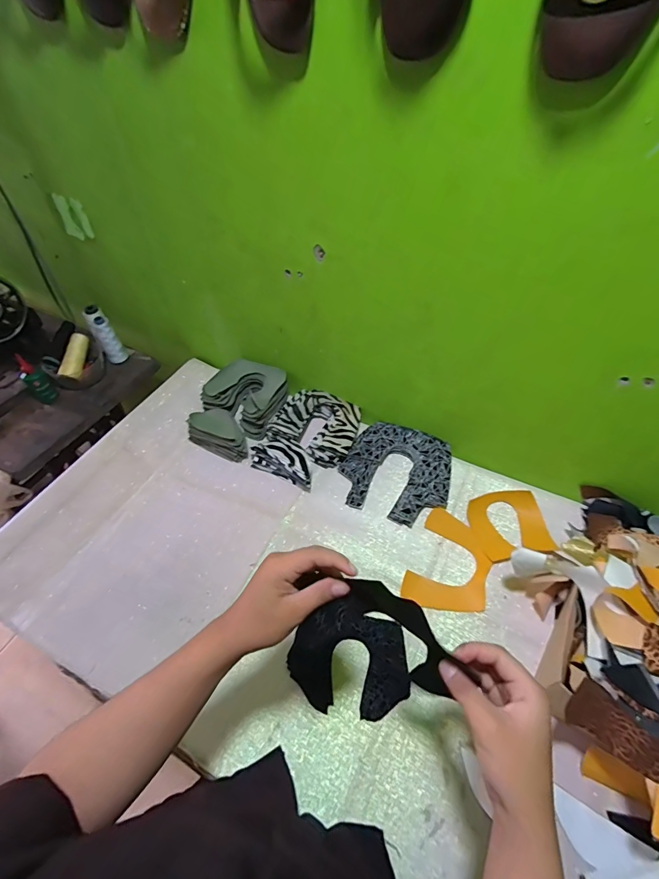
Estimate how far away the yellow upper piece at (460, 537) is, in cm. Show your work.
Opposite edges: (443, 509), (443, 611)
True size ≈ 16.3 cm
Apparent size = 611 - 509 = 102 px
Focal length ≈ 400 px
Distance from the camera = focal length · true size / apparent size = 400 · 16.3 / 102 = 63.9 cm
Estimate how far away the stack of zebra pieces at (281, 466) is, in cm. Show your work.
Opposite edges: (250, 448), (311, 475)
True size ≈ 12.3 cm
Apparent size = √((311 - 250)² + (475 - 448)²) = 67 px
Distance from the camera = focal length · true size / apparent size = 400 · 12.3 / 67 = 73.4 cm
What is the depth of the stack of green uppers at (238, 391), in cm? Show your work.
Opposite edges: (217, 372), (277, 410)
True size ≈ 15.1 cm
Apparent size = √((277 - 217)² + (410 - 372)²) = 71 px
Distance from the camera = focal length · true size / apparent size = 400 · 15.1 / 71 = 85.1 cm
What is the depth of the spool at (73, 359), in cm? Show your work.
Opposite edges: (84, 334), (68, 378)
True size ≈ 10.6 cm
Apparent size = √((84 - 68)² + (378 - 334)²) = 47 px
Distance from the camera = focal length · true size / apparent size = 400 · 10.6 / 47 = 90.2 cm
